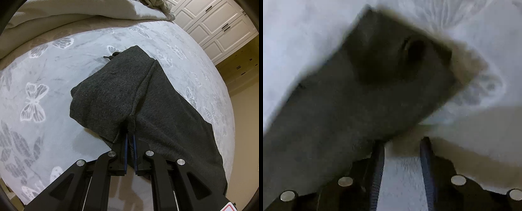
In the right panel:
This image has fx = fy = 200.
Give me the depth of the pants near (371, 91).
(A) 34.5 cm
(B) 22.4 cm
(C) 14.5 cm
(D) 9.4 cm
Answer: (C)
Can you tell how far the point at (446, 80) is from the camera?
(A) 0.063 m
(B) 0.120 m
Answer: (B)
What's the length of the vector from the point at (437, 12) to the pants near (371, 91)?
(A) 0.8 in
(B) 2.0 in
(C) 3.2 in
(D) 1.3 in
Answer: (C)
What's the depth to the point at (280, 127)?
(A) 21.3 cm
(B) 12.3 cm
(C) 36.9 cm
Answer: (A)
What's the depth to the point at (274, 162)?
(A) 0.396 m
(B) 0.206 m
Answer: (B)
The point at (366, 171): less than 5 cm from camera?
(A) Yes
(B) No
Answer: (B)
